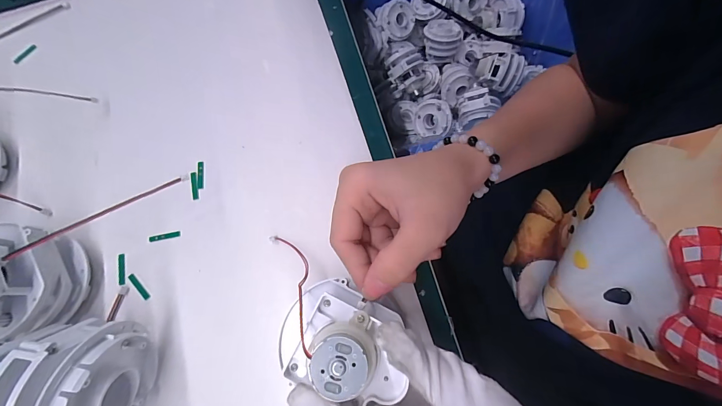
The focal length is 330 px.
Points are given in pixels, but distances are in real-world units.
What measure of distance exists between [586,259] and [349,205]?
0.606 feet

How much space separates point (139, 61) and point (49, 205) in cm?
12.9

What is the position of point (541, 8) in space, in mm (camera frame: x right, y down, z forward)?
(331, -357, 598)

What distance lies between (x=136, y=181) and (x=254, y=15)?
164 mm

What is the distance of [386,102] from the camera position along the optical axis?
0.610 m

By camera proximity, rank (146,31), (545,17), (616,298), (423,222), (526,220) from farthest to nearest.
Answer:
(545,17) → (526,220) → (146,31) → (616,298) → (423,222)

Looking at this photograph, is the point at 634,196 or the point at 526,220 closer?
the point at 634,196

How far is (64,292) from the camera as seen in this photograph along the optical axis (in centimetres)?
20.5

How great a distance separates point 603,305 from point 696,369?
59mm

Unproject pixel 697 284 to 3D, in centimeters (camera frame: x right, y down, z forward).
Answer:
(19.8, 4.8, 19.2)

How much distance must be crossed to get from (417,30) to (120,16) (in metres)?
0.564

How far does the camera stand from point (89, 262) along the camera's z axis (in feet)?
0.746

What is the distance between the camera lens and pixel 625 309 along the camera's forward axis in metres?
0.238

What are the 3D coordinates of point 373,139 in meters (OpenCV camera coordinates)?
(0.009, -0.049, 0.252)

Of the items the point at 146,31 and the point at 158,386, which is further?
the point at 146,31

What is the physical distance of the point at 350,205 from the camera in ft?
0.569

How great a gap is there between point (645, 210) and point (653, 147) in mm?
39

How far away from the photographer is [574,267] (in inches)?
9.62

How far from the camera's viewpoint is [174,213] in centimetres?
23.8

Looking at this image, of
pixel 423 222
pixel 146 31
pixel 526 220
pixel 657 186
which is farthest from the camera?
pixel 526 220

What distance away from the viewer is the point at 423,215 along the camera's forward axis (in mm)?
161

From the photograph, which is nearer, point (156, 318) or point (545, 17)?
point (156, 318)

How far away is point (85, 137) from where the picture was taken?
0.252 m
